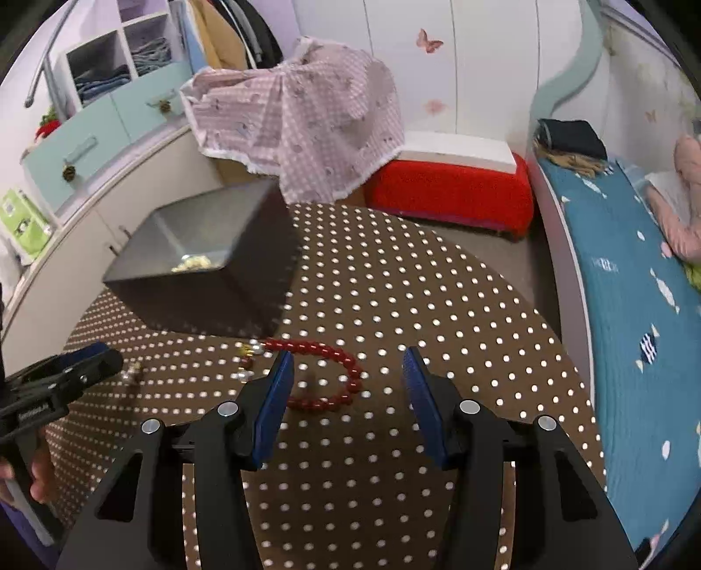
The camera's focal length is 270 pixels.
**Estimate how far from the lens the spot near (206, 246) is.**
245 millimeters

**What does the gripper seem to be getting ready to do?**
Probably pick up the beaded bracelet

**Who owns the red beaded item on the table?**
Can't tell from the photo

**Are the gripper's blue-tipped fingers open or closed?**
Open

